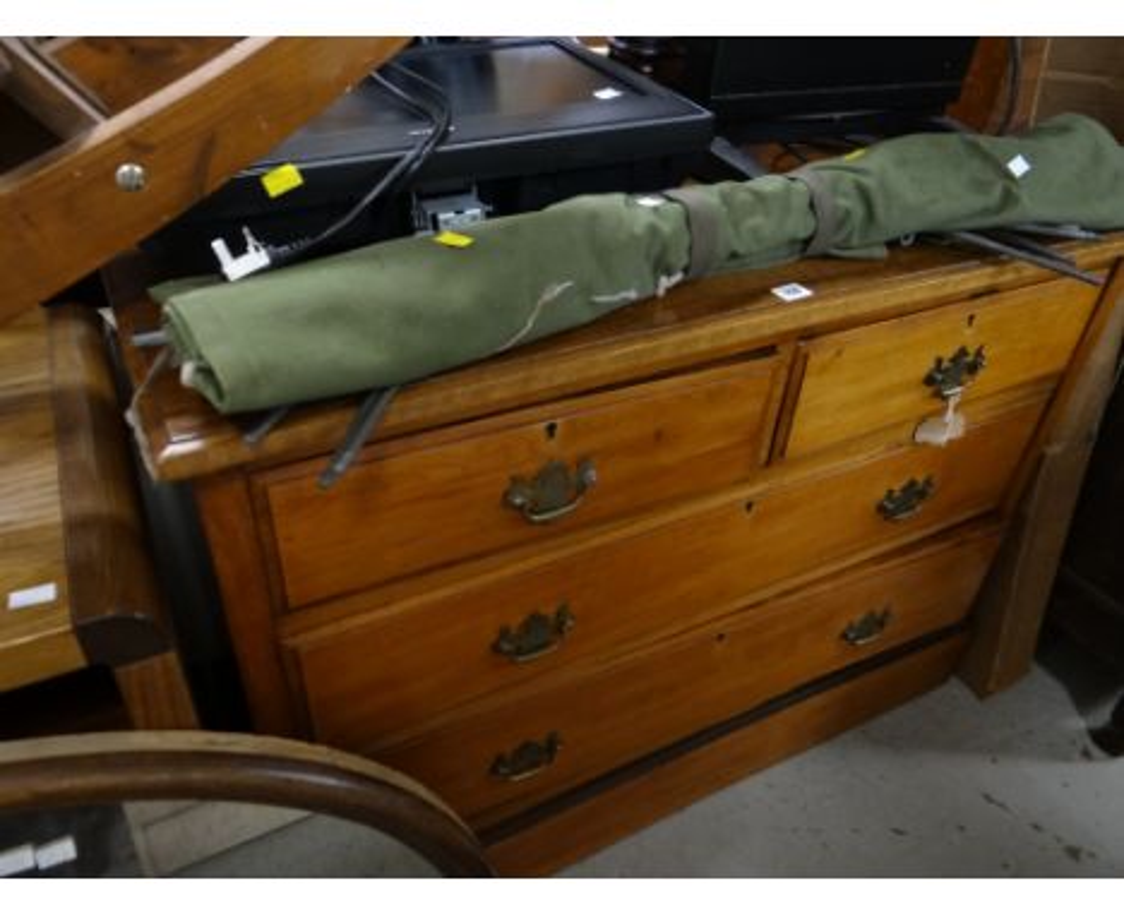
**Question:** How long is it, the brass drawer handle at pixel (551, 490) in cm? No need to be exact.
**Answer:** 9 centimeters

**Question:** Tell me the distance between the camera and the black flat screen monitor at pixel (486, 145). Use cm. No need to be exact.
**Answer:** 112 centimeters

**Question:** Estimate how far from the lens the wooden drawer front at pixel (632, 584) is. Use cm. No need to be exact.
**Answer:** 131 centimeters

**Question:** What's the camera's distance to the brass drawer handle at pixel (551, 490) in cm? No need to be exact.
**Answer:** 115 centimeters

